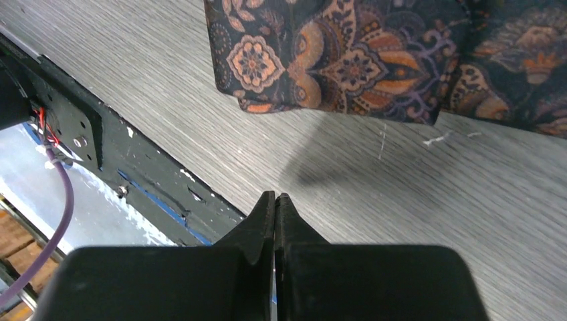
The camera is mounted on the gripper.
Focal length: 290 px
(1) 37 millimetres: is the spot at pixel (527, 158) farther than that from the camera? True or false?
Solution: True
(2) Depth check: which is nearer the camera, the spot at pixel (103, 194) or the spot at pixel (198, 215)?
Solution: spot at pixel (198, 215)
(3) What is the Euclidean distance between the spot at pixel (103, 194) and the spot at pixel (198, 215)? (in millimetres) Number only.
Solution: 150
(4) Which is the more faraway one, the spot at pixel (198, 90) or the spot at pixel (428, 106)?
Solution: spot at pixel (198, 90)
